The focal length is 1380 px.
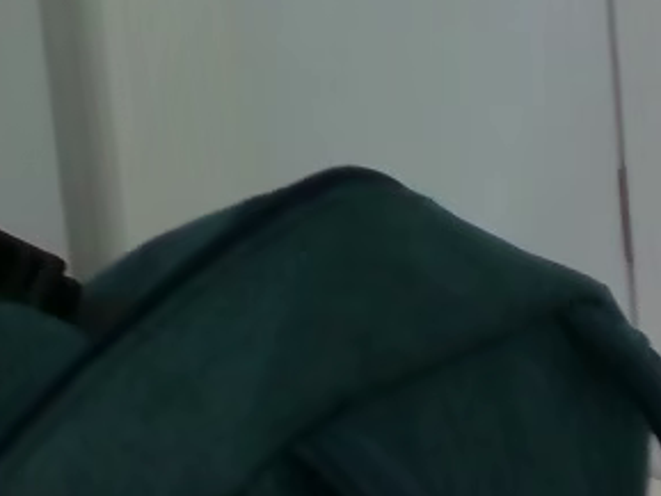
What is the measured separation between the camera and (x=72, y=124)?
1.25 meters

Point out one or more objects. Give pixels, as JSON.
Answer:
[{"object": "bag", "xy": [264, 488]}]

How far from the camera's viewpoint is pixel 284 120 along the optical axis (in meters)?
0.87

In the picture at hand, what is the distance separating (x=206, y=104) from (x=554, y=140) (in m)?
0.39

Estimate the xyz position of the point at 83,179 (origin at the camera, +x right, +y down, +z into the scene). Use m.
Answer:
(-0.225, -0.062, 1.251)

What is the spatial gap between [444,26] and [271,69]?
203mm

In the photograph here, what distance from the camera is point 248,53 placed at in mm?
898

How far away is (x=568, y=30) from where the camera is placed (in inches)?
24.19

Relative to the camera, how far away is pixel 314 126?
0.84 meters

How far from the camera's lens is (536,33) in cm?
63.4

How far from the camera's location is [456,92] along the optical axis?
0.70 metres

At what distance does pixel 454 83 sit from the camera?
0.70 meters

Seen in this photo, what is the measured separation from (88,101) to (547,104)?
25.32 inches

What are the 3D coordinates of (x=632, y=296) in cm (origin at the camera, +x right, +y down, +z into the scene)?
(13.1, 2.0, 61.5)
